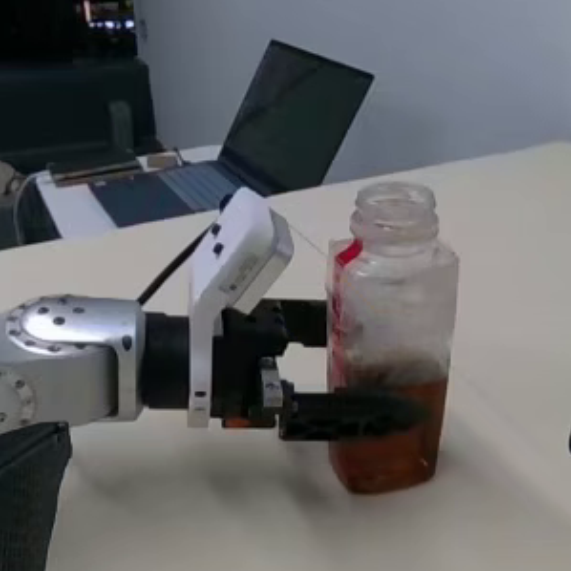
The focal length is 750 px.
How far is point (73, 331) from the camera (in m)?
0.332
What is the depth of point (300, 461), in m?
0.414
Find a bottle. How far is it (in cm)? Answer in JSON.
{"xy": [394, 277], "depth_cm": 32.0}
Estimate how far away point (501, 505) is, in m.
0.380
